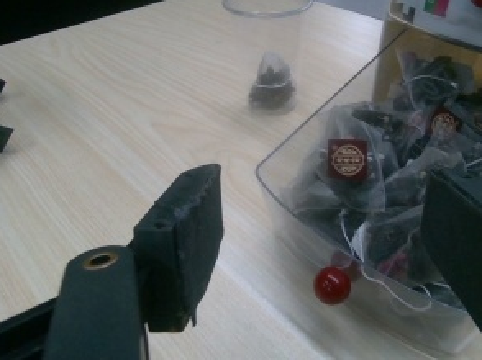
Q: How wide do my fingers need to spread to hold the small red ball located at <331, 282> in mm?
A: 17 mm
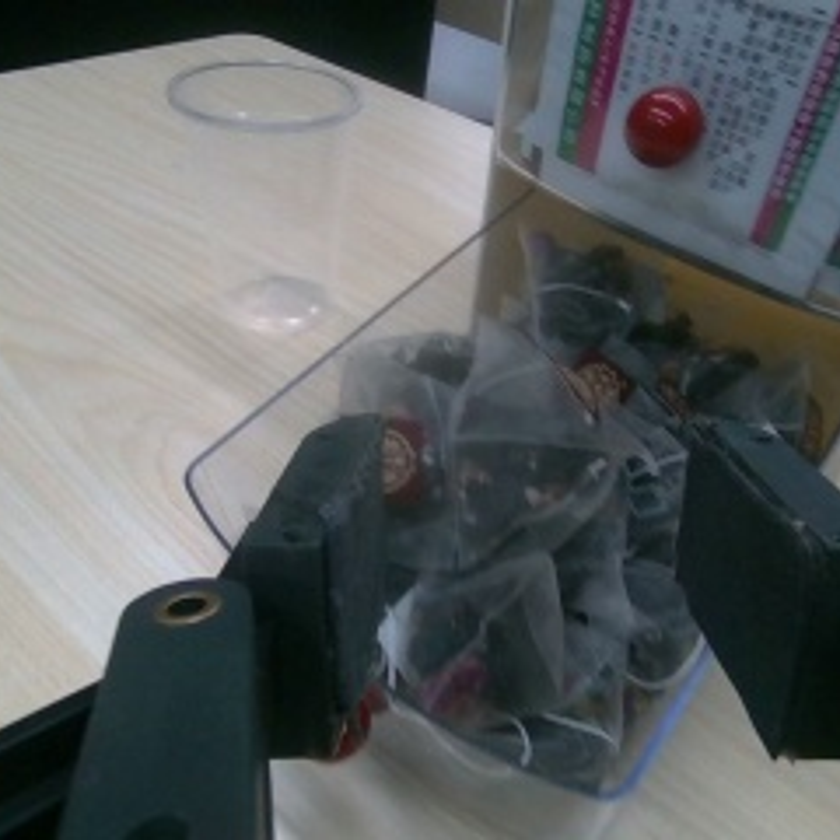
Q: How wide do my fingers need to spread to hold the red knob located at <663, 120> in mm?
A: 17 mm
